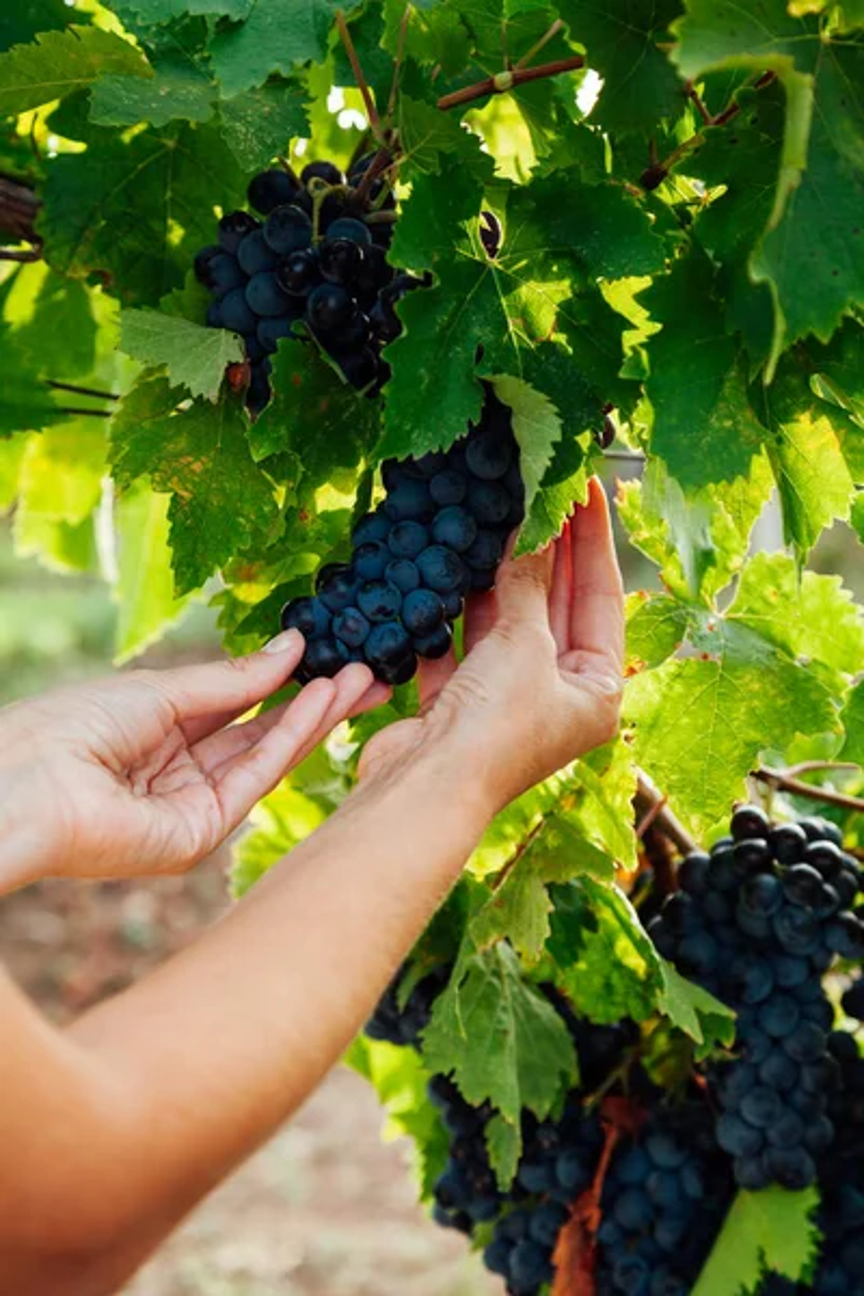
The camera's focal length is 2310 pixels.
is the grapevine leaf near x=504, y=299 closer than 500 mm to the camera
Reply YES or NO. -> NO.
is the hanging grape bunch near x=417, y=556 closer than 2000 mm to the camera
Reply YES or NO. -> YES.
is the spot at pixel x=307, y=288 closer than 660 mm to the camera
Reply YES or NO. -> NO.
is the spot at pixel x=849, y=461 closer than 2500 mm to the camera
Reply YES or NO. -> YES.
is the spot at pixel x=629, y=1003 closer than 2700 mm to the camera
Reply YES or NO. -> YES.
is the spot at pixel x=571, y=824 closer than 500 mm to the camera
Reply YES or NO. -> NO.
